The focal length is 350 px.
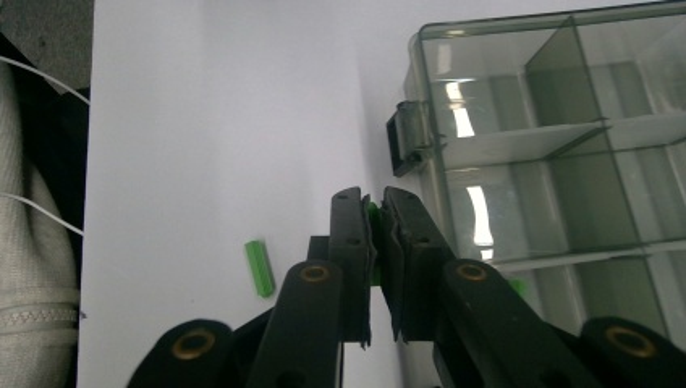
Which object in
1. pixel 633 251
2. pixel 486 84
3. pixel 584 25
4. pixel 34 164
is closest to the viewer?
pixel 633 251

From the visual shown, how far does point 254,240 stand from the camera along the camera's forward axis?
163mm

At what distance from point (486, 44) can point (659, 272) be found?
5.18 inches

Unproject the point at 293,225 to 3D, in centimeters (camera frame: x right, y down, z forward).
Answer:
(-2.3, 1.5, 16.4)

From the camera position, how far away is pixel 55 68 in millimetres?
933

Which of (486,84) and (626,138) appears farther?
(486,84)

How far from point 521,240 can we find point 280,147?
0.400ft

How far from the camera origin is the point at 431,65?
6.59 inches

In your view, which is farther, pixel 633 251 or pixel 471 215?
pixel 471 215

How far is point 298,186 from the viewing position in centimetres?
16.8

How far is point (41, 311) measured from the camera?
0.581 feet

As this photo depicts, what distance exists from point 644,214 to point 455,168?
93 millimetres

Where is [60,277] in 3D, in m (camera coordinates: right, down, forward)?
(-0.156, 0.046, 0.194)

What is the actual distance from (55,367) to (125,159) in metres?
0.112

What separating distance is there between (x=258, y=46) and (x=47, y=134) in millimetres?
194

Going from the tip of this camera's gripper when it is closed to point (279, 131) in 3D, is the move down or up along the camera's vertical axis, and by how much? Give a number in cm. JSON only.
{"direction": "up", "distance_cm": 3.7}

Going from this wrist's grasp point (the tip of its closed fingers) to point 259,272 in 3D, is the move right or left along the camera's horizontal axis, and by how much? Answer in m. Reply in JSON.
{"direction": "left", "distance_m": 0.045}

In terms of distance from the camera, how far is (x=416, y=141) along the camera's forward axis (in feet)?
0.454

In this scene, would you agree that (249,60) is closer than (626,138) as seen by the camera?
No

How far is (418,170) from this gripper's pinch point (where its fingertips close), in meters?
0.066

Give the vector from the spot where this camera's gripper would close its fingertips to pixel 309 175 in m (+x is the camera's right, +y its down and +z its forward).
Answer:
(-0.024, -0.015, 0.057)

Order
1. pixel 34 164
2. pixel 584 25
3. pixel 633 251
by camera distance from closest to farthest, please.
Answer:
pixel 633 251
pixel 584 25
pixel 34 164

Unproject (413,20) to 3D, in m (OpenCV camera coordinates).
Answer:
(0.038, -0.093, 0.188)

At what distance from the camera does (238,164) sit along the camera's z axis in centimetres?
17.0

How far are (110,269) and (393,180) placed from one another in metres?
0.137

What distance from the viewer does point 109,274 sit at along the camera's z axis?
15.9 centimetres

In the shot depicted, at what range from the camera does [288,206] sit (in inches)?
6.54
